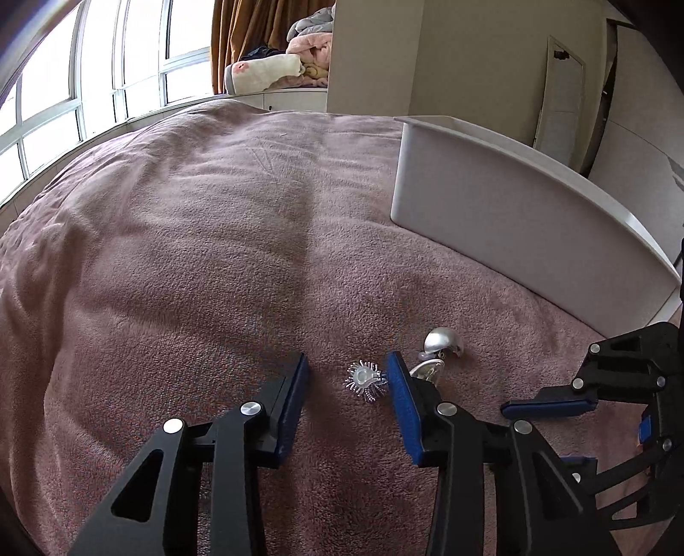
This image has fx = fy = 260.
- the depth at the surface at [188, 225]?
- about 16 cm
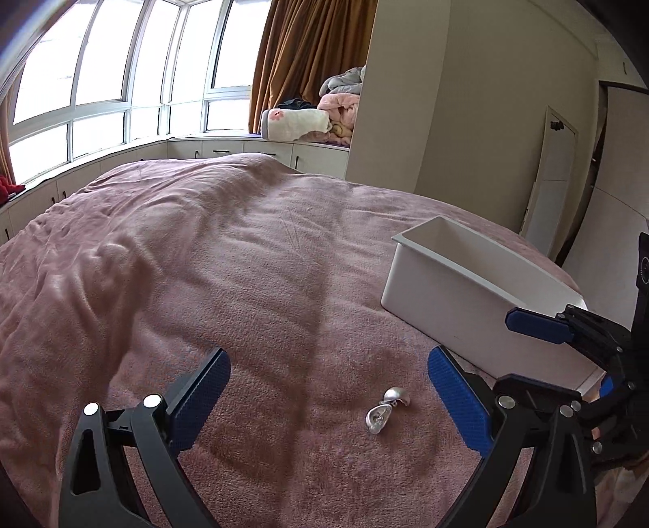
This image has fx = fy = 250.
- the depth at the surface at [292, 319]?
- about 24 cm
